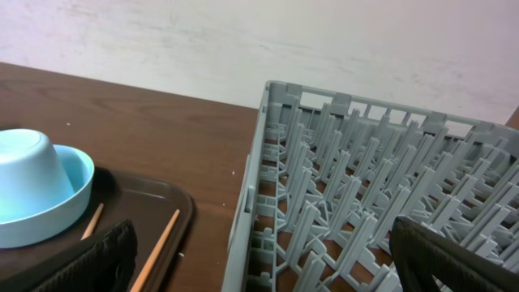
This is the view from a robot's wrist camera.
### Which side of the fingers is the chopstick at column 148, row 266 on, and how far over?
0.102 m to the left

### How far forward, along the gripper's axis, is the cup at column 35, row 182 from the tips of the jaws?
0.126 m

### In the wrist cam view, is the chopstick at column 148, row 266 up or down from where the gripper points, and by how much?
0.133 m down

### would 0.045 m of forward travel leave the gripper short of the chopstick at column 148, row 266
yes

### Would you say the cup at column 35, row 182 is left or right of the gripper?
left

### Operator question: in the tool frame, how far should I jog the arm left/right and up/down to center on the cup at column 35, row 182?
0.200 m to the left and 0.057 m down

